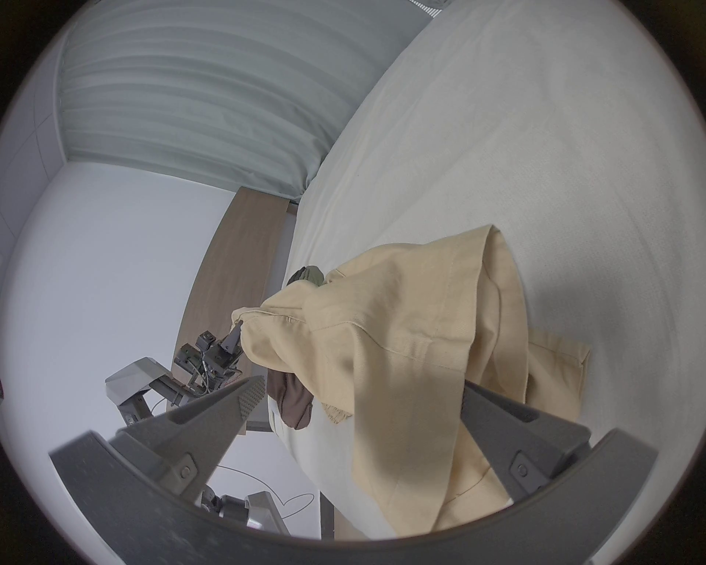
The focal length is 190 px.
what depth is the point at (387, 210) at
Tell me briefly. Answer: Approximately 30.7 cm.
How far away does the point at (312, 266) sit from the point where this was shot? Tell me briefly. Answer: The camera is 59.2 cm from the point at (312, 266).
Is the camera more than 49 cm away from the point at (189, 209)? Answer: yes
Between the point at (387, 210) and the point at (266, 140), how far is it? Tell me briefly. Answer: About 114.1 cm apart.
